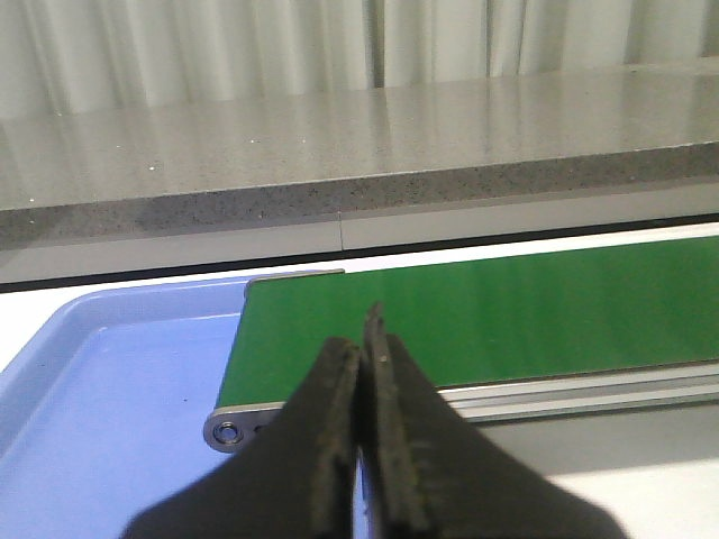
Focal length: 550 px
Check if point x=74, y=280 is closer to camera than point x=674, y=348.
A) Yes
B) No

B) No

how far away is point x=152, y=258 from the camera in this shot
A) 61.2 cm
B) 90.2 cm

A) 61.2 cm

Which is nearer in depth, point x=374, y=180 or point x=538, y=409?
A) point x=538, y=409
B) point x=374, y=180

A) point x=538, y=409

